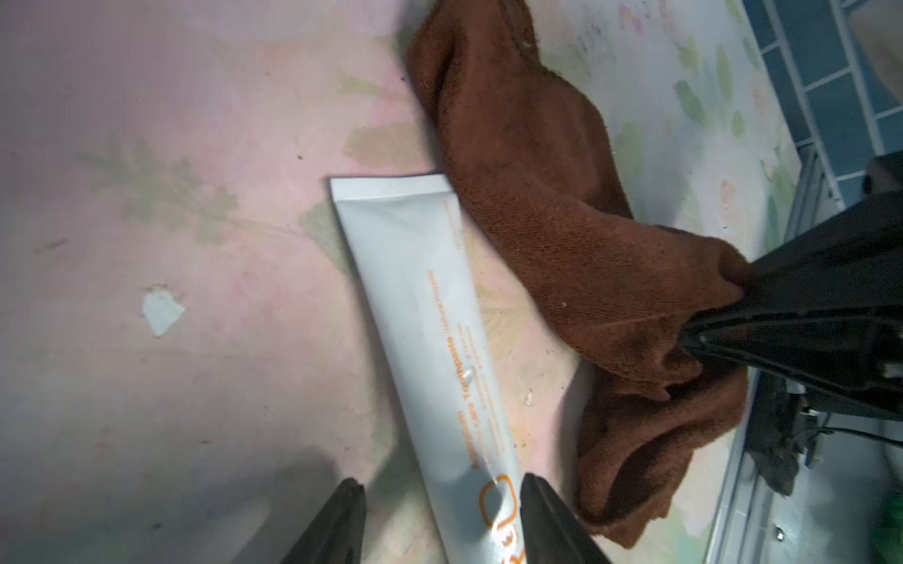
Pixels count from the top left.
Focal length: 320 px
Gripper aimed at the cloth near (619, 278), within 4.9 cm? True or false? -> False
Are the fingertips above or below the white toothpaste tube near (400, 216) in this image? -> Below
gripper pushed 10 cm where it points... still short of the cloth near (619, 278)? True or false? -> False
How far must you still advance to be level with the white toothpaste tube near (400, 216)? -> 5.1 cm
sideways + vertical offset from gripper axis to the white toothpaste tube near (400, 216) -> Left: 1.6 cm; up: 6.0 cm
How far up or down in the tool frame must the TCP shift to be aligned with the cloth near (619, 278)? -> Up: 3.6 cm
